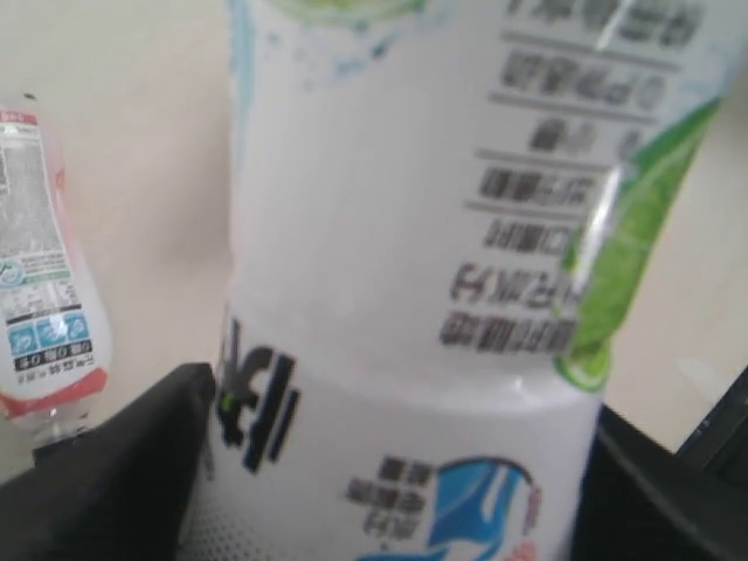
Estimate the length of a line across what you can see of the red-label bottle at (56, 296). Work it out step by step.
Actual size ~ 14.5 cm
Edge pixels: (56, 167), (56, 437)
Size in pixels = 437 - 167 = 270 px
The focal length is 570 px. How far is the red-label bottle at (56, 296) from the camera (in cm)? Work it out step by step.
Distance = focal length * actual size / size in pixels = 570 * 14.5 / 270 = 30.6 cm
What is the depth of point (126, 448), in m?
0.083
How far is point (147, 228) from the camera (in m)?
0.365
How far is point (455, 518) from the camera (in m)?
0.067
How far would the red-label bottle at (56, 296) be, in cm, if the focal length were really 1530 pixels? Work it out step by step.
Distance = focal length * actual size / size in pixels = 1530 * 14.5 / 270 = 82.2 cm
